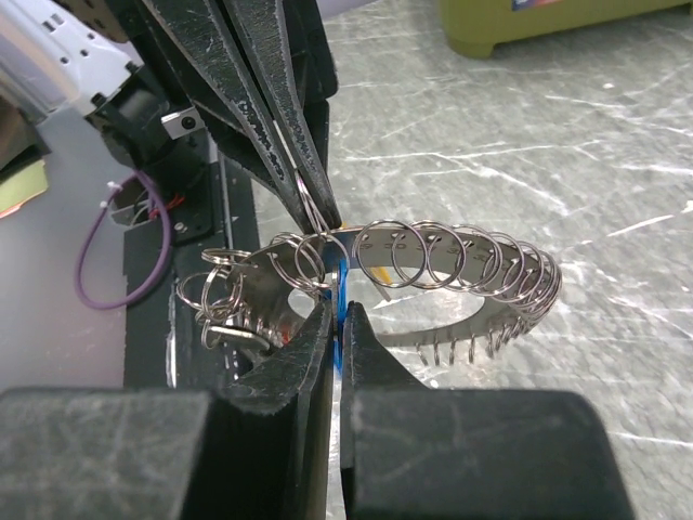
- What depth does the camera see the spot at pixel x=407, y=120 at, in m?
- roughly 0.522m
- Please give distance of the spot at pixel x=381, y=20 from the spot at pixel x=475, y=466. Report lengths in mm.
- roughly 715mm
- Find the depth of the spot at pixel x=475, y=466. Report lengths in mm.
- roughly 30mm
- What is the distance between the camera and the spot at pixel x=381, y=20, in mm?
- roughly 639mm
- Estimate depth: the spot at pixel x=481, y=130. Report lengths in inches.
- roughly 19.3in
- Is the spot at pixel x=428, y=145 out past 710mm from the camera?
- no
